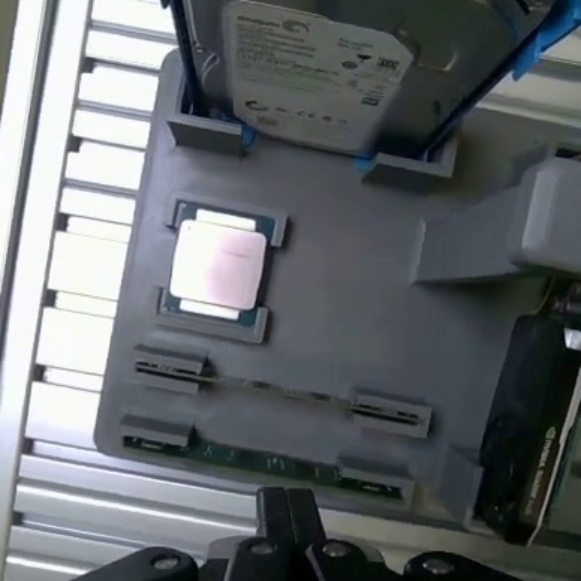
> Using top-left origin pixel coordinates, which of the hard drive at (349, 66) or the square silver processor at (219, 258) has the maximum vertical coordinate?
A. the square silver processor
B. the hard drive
A
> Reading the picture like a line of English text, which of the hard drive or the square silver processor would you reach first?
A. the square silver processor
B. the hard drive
A
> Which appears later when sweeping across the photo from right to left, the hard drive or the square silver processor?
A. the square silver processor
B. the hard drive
A
